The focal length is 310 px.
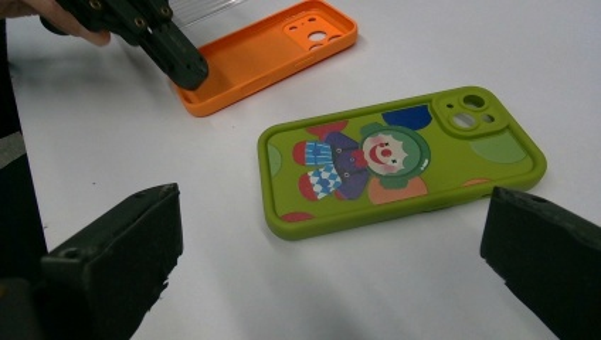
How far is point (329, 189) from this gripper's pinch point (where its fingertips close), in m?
0.05

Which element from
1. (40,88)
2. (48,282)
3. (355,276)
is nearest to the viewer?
(48,282)

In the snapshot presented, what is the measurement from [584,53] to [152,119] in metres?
0.32

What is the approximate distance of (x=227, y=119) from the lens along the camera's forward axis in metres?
0.22

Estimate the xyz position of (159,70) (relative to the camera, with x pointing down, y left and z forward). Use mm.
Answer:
(-89, 124, 271)

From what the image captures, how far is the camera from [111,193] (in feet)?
0.65

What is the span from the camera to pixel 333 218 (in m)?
0.15

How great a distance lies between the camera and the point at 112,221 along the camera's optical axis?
0.07 meters

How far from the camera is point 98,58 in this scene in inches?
11.66

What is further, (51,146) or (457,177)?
(51,146)

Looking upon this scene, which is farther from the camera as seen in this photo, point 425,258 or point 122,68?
point 122,68

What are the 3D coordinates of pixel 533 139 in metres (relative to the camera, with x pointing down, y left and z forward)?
(-0.019, -0.138, 0.180)

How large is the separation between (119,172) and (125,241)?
167 millimetres

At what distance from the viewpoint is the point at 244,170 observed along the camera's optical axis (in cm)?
19.4

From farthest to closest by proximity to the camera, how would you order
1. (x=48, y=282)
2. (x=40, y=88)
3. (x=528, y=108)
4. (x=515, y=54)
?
(x=40, y=88), (x=515, y=54), (x=528, y=108), (x=48, y=282)

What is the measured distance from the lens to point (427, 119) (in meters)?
0.18

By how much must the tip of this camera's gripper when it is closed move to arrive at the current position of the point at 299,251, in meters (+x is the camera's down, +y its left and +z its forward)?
(0.033, 0.009, 0.047)

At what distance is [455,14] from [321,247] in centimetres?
23.7

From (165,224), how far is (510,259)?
0.09 metres

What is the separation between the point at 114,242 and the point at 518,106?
0.23 metres

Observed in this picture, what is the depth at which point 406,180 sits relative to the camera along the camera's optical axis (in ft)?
0.53

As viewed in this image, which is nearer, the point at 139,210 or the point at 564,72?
the point at 139,210

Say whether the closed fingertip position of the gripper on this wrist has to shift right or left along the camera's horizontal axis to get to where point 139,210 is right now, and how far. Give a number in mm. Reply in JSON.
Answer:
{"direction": "left", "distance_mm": 47}

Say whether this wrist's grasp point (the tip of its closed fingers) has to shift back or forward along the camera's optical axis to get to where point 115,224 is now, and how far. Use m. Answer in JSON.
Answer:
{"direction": "back", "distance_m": 0.045}

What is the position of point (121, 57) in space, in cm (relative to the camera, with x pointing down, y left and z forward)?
(-10.9, 17.0, 29.2)

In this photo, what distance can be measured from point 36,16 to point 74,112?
0.22 meters

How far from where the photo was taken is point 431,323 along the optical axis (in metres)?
0.13
